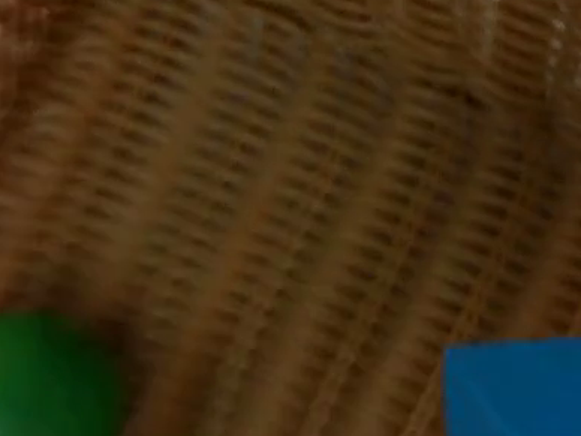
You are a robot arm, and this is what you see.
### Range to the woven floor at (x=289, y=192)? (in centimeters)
23.5 cm

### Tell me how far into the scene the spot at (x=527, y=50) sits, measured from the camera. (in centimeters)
21.3 cm

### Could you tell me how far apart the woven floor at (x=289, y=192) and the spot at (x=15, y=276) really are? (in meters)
0.072 m

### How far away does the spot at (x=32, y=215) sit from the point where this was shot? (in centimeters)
23.6 cm

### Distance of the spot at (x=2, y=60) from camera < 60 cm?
Yes

